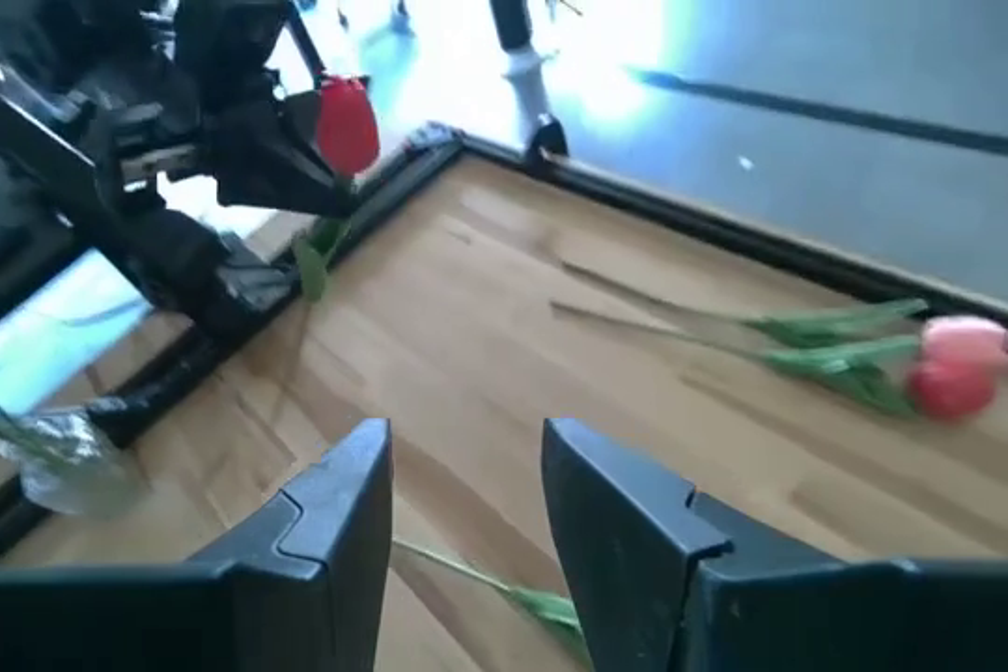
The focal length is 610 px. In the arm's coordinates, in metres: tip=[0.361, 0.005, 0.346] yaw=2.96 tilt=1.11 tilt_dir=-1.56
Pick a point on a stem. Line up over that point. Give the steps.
Stem: pixel (420, 551)
Going straight down, the gripper lands: below the image
Error right in the image ≈ -0.147 m
Error up in the image ≈ 0.127 m
Image right, in the arm's axes = (cos(yaw), sin(yaw)) = (cos(2.96), sin(2.96)) = (-0.984, 0.181)
Image up, in the arm's axes = (-sin(yaw), cos(yaw)) = (-0.181, -0.984)
Move = error right × image right + error up × image up = -0.147 × (-0.984, 0.181) + 0.127 × (-0.181, -0.984) = (0.122, -0.152) m
Target = tip + move = (0.361, 0.005) + (0.122, -0.152) = (0.483, -0.147) m
Length of the move = √(0.122² + (-0.152)²) = 0.195 m
Lined up to begin with (within 0.02 m)? 0.195 ≥ 0.02, so no
